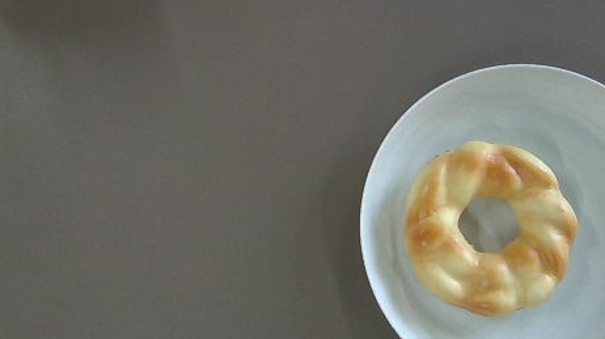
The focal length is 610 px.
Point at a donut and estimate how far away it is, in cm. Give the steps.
Pixel: (491, 284)
Endpoints: (466, 310), (510, 145)
Size in pixels = √((510 - 466)² + (310 - 145)²) = 171 px
Actual size ≈ 10.1 cm
Depth = focal length · actual size / size in pixels = 610 · 10.1 / 171 = 36.0 cm
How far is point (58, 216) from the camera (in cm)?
40.3
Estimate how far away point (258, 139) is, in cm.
40.5
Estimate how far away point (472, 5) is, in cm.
41.3
